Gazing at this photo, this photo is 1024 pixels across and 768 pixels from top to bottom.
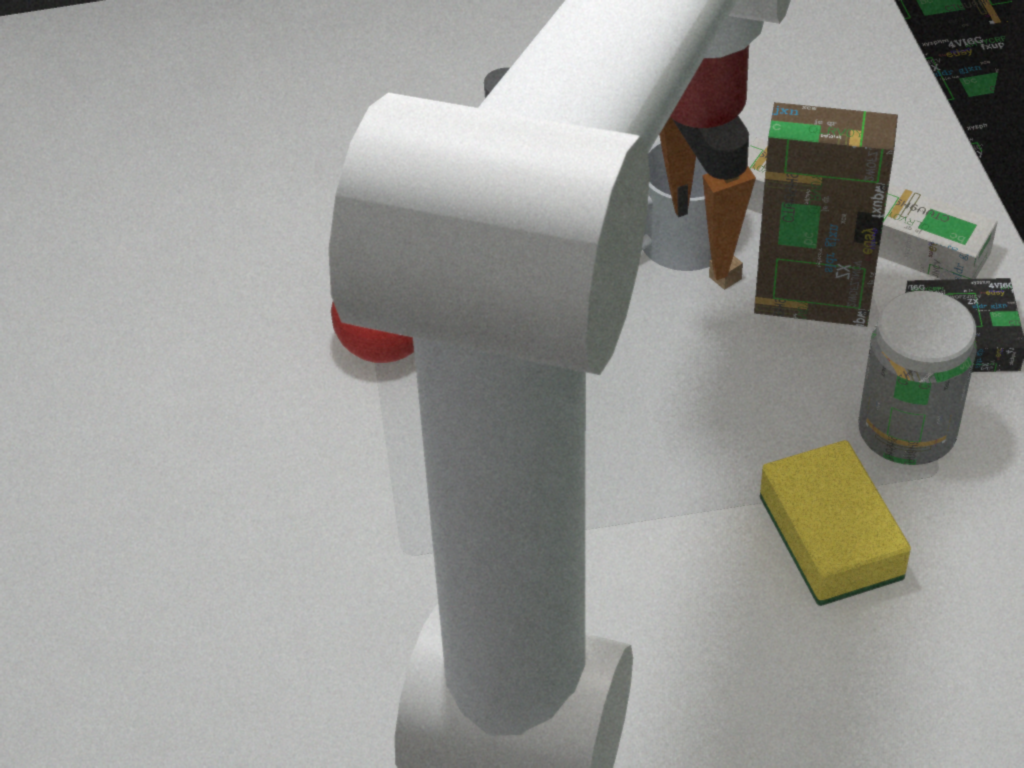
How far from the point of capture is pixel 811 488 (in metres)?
1.26

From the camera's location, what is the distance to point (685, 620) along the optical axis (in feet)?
4.08

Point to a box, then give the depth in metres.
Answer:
(823,212), 1.327 metres

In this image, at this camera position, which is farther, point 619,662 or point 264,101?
point 264,101

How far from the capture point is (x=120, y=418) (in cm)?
138.3

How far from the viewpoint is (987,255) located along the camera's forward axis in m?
1.44

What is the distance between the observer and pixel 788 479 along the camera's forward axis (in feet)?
4.17

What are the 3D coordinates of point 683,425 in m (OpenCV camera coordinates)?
(0.127, 0.031, 1.354)

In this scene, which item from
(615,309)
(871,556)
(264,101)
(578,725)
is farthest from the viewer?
(264,101)

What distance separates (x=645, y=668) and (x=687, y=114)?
0.37 metres

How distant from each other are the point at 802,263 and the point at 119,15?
718 millimetres

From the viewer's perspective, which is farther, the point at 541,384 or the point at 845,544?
the point at 845,544

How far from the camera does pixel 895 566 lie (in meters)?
1.24

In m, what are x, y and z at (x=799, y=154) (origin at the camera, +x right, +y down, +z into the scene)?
(0.203, -0.162, 1.289)

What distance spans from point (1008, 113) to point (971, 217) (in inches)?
25.52

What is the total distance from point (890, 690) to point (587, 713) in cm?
34.4

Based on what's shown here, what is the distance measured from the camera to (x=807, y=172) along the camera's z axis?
130.1 cm

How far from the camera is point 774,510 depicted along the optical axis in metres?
1.28
